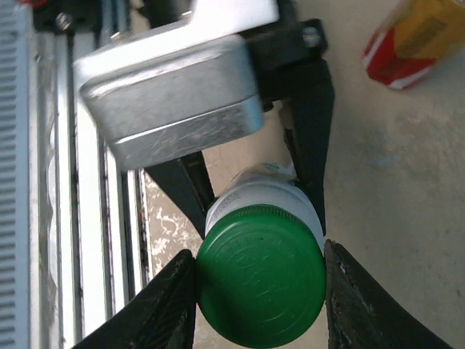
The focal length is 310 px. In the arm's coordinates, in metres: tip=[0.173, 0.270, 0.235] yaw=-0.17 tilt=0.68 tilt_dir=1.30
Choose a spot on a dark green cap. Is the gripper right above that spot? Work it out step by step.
Dark green cap: pixel (260, 275)
Spot straight below the gripper: (261, 262)
Offset right in the image ≈ -0.001 m
Offset up in the image ≈ -0.002 m
Image right, in the arm's axes = (cos(yaw), sin(yaw)) = (cos(-0.17), sin(-0.17)) = (0.986, -0.169)
Image up, in the arm's axes = (-sin(yaw), cos(yaw)) = (0.169, 0.986)
Move = offset right * image right + offset up * image up = -0.001 * (0.986, -0.169) + (-0.002) * (0.169, 0.986) = (-0.001, -0.002) m
New position = tip + move = (0.173, 0.270) + (-0.001, -0.002) = (0.172, 0.268) m
Length of the move = sqrt((-0.001)^2 + (-0.002)^2) = 0.002 m
Lined up (within 0.02 m)? 0.002 < 0.02, so yes
